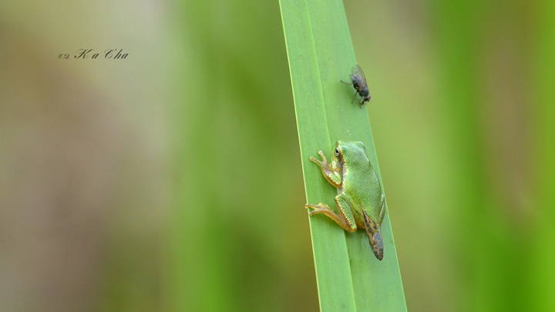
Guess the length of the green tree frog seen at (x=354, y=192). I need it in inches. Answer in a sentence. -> Based on the photo, the length of the green tree frog seen at (x=354, y=192) is estimated at 0.8 inches.
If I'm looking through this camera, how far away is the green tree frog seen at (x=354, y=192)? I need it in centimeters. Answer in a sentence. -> Looking through the camera, the green tree frog seen at (x=354, y=192) is about 6.7 centimeters away.
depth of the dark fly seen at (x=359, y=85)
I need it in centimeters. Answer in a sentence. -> Seen from the camera, the dark fly seen at (x=359, y=85) lies at a depth of 7.0 centimeters.
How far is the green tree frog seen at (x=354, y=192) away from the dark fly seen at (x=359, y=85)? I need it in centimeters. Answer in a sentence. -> A straight line from the green tree frog seen at (x=354, y=192) to the dark fly seen at (x=359, y=85) would be 2.0 centimeters long.
